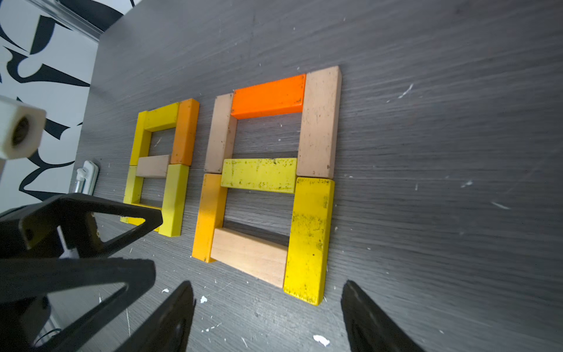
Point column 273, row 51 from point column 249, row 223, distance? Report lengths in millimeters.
I get 183mm.
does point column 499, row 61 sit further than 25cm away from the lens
no
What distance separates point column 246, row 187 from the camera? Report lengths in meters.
Point column 246, row 187 sits about 0.202m away.
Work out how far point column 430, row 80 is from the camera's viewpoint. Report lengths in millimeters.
The depth is 139mm.
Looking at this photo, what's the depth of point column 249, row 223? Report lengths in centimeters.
Roughly 21.1cm.
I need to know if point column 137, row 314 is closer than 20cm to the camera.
no
